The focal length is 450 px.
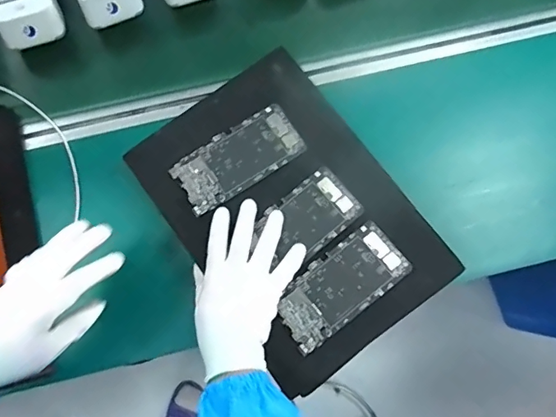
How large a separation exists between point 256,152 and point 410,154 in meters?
0.211

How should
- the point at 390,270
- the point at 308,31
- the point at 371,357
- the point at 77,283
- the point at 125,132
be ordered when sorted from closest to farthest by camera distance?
the point at 77,283 < the point at 390,270 < the point at 125,132 < the point at 308,31 < the point at 371,357

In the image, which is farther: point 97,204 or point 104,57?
point 104,57

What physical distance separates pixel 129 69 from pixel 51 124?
0.146 m

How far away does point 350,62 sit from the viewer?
628 millimetres

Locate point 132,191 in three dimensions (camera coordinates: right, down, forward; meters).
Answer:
(-0.187, -0.023, 0.560)

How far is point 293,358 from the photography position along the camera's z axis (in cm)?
49.8

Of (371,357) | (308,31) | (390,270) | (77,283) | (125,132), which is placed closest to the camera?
(77,283)

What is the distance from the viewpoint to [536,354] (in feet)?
4.356

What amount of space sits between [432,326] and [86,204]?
1.335 m

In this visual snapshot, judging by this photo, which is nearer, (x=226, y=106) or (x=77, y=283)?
(x=77, y=283)

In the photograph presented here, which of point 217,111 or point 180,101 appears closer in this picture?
point 217,111

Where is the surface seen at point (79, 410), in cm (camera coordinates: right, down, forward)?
(-53.5, 54.0, 118.5)

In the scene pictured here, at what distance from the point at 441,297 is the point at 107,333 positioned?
1.271 m

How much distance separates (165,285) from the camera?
0.559 m

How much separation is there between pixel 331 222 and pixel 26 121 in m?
0.423

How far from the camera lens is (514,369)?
1.366m

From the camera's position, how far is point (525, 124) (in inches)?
25.74

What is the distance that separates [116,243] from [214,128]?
0.631ft

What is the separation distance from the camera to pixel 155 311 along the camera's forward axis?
21.77 inches

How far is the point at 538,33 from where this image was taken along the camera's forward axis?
0.667 metres

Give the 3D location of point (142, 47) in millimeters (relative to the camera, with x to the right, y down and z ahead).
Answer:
(-202, -239, 638)

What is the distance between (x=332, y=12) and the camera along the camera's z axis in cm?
69.7
